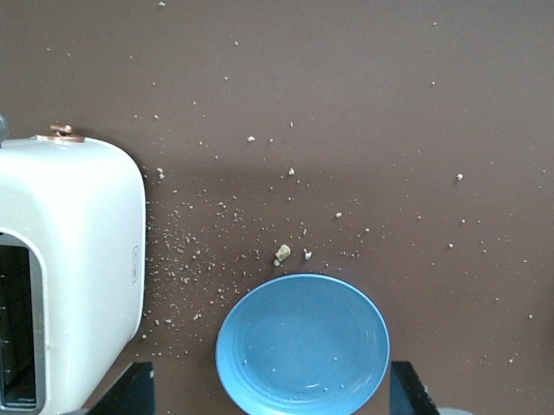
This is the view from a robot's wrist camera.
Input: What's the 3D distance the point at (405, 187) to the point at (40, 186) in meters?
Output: 0.337 metres
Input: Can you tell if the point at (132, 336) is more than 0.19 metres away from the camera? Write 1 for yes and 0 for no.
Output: 1
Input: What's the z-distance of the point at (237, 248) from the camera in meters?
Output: 0.445 metres
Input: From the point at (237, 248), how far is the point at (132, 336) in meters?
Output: 0.148 metres
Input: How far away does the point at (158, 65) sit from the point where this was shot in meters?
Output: 0.404 metres
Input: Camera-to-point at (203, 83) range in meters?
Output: 0.408 metres
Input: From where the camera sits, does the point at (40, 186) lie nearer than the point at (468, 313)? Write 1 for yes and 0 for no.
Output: 1
